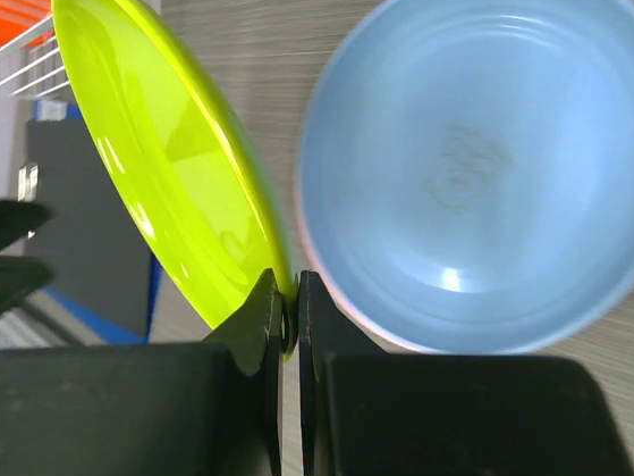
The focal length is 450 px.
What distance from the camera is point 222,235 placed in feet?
0.625

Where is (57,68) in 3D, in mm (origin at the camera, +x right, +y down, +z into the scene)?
(-327, -212, 538)

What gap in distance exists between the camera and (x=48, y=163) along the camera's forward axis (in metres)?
0.547

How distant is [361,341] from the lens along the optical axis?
0.288 feet

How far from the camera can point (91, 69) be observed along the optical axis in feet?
0.578

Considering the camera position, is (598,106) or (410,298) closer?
(598,106)

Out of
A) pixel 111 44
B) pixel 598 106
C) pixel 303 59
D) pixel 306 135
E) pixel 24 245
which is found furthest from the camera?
pixel 24 245

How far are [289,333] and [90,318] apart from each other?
1.512 feet

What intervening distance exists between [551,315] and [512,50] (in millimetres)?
134

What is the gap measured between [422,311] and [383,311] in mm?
22

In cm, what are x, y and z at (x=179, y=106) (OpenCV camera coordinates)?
(-5.2, -5.0, 16.6)

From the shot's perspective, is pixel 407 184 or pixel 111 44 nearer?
pixel 111 44

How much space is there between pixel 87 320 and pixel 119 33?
0.434 m

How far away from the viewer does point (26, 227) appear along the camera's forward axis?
275 mm

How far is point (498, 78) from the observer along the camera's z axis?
23.3 centimetres

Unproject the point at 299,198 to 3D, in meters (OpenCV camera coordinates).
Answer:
(-0.011, -0.026, 0.291)

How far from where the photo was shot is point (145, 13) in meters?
0.102

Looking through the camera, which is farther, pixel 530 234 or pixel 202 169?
pixel 530 234

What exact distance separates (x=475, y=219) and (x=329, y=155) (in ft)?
0.327

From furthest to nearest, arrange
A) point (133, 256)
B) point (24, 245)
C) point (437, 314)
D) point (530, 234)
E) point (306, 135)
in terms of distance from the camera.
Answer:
point (24, 245), point (133, 256), point (306, 135), point (437, 314), point (530, 234)

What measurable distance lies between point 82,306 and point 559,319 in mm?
491

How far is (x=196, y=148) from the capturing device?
175 millimetres

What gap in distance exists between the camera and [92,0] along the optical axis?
13.9 cm
